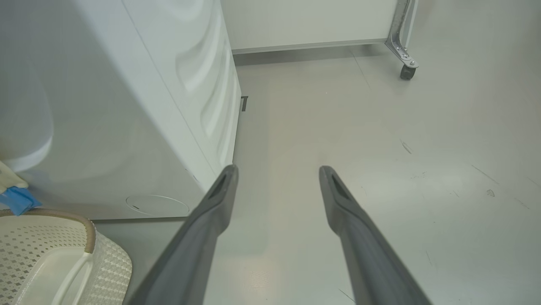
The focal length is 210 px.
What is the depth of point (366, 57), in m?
0.876
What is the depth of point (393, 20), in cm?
77.3
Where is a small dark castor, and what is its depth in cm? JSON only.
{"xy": [407, 73], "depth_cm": 73.9}
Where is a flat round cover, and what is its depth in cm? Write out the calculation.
Position in the image: (157, 205)
Opposite edges: (127, 206), (187, 206)
Apparent span = 187 − 127 = 60 px
True span ≈ 11.8 cm
Depth = focal length × true span ÷ apparent span = 210 × 11.8 ÷ 60 = 41.3 cm
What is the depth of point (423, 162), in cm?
52.0
